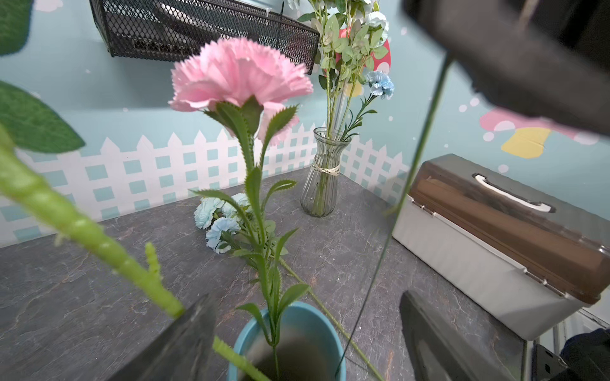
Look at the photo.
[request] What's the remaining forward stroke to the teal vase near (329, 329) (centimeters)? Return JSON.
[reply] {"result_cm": 2.7}
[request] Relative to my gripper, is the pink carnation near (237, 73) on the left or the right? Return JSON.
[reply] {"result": "left"}
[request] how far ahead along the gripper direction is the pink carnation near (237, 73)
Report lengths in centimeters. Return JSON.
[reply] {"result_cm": 4.2}
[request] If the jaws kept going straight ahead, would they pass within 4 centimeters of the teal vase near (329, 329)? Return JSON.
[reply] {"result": false}
